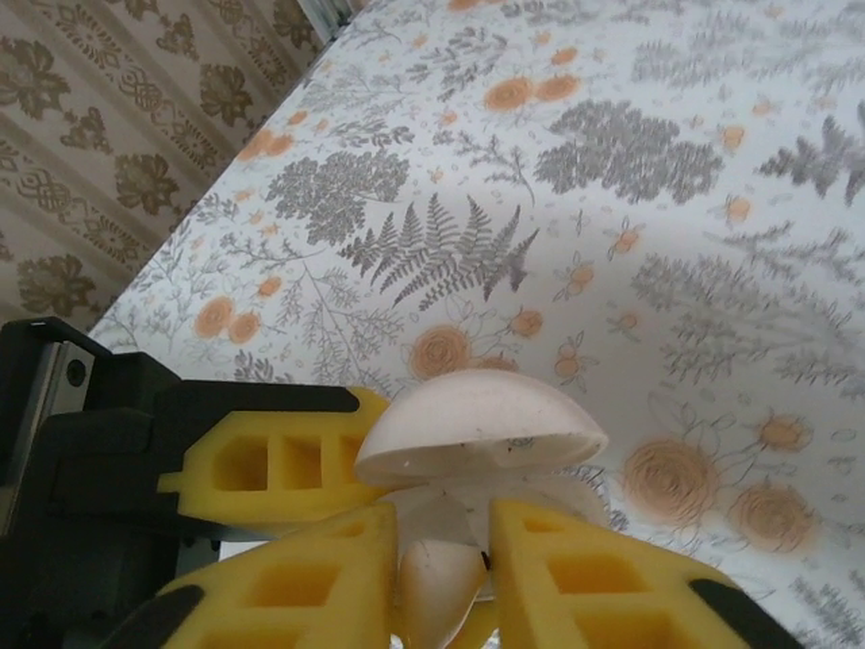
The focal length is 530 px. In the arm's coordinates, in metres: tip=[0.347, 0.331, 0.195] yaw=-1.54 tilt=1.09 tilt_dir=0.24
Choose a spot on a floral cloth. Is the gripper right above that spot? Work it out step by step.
Floral cloth: pixel (596, 196)
Spot straight below the gripper: (443, 525)
Error right in the image ≈ 0.046 m
Error up in the image ≈ 0.241 m
Image right, in the arm's axes = (cos(yaw), sin(yaw)) = (cos(-1.54), sin(-1.54)) = (0.031, -1.000)
Image up, in the arm's axes = (-sin(yaw), cos(yaw)) = (1.000, 0.031)
Move = error right * image right + error up * image up = 0.046 * (0.031, -1.000) + 0.241 * (1.000, 0.031) = (0.242, -0.039) m
Target = tip + move = (0.347, 0.331) + (0.242, -0.039) = (0.589, 0.292) m
Length of the move = sqrt(0.242^2 + (-0.039)^2) = 0.245 m
Lined up (within 0.02 m)? 0.245 >= 0.02, so no
